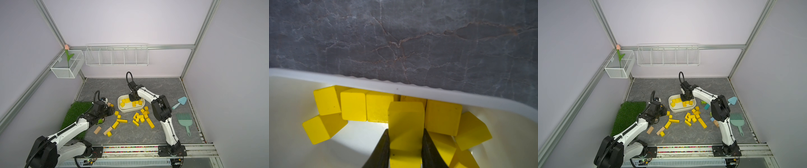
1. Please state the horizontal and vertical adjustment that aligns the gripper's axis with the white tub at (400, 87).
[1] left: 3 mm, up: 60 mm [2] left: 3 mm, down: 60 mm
[1]
